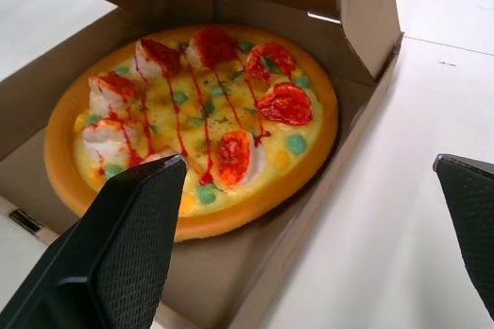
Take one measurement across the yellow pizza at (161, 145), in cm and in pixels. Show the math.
Real size: about 15.7 cm
Endpoints: (61, 196), (319, 67)
Size in the image = sqrt((319 - 61)^2 + (196 - 67)^2) = 288 px
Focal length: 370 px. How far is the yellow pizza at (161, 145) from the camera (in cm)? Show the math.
Distance from the camera = focal length * real size / size in the image = 370 * 15.7 / 288 = 20.2 cm
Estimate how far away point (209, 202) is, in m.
0.169
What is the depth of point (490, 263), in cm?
7.6
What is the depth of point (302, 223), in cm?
16.9
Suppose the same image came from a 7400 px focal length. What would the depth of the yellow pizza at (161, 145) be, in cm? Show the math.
Distance from the camera = focal length * real size / size in the image = 7400 * 15.7 / 288 = 403.4 cm
